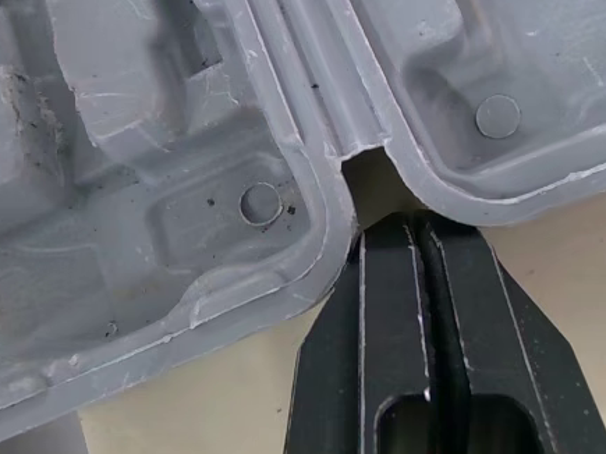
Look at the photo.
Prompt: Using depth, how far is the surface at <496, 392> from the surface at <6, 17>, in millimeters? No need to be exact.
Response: About 126 mm.

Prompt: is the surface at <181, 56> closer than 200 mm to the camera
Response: Yes.

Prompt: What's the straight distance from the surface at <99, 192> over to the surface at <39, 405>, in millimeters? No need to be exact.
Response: About 44 mm.

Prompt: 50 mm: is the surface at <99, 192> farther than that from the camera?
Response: Yes.

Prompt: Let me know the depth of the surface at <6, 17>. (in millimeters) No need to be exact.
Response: About 124 mm.

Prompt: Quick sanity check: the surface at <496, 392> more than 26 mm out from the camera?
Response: Yes.

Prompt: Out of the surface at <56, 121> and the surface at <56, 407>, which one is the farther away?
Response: The surface at <56, 121>.

